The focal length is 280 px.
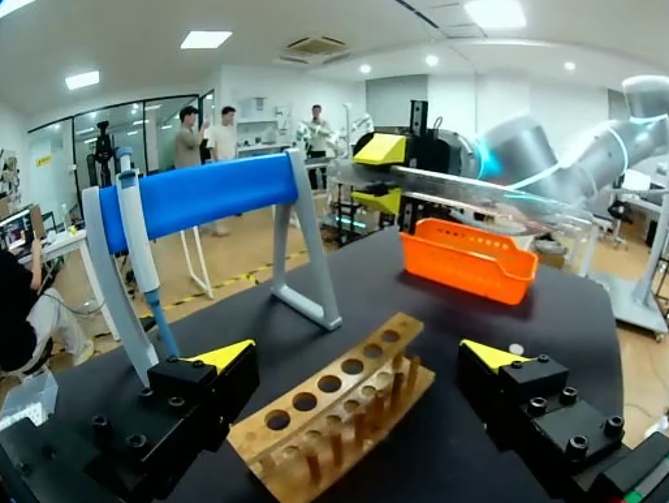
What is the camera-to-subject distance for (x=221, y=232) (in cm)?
317.9

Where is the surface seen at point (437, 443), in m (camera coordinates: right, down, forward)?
(0.107, 0.210, 0.231)

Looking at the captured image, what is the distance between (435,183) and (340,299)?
36.7cm

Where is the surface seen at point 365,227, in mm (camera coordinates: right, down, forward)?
(305, -240, 2749)

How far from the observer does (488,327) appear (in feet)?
1.319

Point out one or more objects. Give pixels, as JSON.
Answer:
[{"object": "rack", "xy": [336, 405]}]

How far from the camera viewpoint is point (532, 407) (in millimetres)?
52

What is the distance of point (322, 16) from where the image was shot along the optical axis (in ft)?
7.789

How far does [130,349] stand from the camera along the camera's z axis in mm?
224

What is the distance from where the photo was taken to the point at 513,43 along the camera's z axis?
87.16 inches

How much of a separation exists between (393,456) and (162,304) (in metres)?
2.122

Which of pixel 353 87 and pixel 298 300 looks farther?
pixel 353 87

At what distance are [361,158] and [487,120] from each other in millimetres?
5280

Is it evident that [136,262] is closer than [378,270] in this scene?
Yes

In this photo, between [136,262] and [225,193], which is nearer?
[136,262]

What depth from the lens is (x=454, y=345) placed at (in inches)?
14.79

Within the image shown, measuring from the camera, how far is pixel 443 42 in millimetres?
2832

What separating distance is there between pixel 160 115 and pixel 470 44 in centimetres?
555.5
